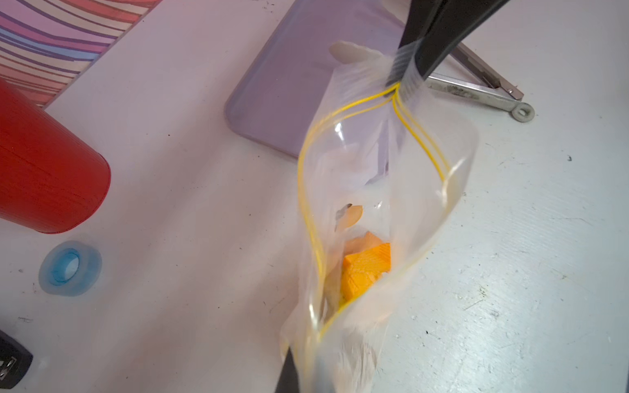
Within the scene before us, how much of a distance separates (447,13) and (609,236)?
301 mm

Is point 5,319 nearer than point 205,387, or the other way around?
point 205,387

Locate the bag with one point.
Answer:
[455,162]

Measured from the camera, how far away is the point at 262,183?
0.314 meters

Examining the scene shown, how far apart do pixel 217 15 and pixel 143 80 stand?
0.157 metres

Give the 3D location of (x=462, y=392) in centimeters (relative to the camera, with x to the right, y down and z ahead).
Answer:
(12.1, 15.1, 22.8)

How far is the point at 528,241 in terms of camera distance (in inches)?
10.93

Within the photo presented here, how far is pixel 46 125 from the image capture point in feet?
0.831

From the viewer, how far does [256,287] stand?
266 mm

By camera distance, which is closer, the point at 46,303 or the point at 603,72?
the point at 46,303

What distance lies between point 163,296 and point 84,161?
16.6 cm

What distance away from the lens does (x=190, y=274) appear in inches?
10.77

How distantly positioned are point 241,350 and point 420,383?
0.512 ft

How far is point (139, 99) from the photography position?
376 millimetres

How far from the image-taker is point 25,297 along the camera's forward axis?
0.269 metres

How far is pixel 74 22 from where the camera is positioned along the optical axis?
15.82 inches

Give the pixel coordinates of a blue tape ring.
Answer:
(70,266)

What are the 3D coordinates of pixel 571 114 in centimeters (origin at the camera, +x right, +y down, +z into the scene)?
(29.7, -8.8, 33.7)

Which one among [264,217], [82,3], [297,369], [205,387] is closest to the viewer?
[297,369]
